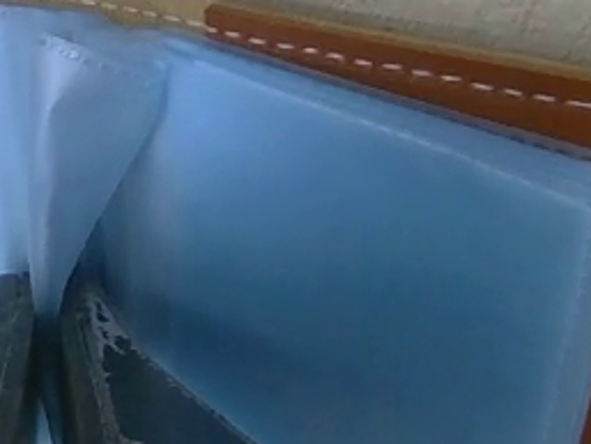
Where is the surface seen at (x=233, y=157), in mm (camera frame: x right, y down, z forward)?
(-8, -8, 120)

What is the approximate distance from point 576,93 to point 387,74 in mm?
19

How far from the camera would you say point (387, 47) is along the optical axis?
0.112 m

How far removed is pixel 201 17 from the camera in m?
0.118

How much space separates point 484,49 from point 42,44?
0.170 feet

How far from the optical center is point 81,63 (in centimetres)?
12.0

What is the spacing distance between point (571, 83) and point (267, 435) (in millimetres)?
59

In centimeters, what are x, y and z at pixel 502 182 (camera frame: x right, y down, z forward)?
(2.0, -0.4, 11.0)

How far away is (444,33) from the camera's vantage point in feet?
0.373

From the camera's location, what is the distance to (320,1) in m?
0.116

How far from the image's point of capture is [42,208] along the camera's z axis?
0.131 m

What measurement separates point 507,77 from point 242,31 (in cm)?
2.9

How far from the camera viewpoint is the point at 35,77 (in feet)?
0.407

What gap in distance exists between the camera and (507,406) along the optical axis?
0.401 ft

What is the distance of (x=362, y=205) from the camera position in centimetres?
11.7

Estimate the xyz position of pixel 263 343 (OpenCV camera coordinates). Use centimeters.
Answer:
(-0.5, 1.5, 13.0)

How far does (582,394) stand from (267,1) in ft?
0.181
